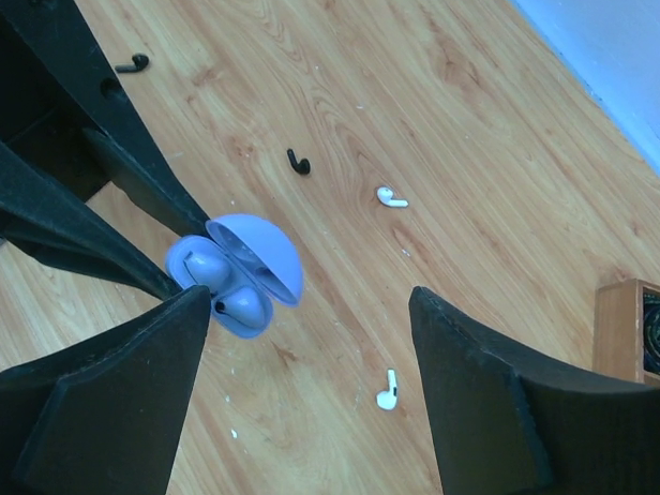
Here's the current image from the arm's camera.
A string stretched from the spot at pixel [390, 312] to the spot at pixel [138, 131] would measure 28 centimeters.
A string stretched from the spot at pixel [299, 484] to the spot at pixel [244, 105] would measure 34 centimeters.
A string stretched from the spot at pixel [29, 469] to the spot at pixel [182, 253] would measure 10 centimeters.
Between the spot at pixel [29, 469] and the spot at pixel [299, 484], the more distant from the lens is the spot at pixel [299, 484].
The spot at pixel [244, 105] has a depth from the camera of 41 centimeters.
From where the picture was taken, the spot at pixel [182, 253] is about 15 centimeters away.
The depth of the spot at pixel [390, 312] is 38 centimeters.
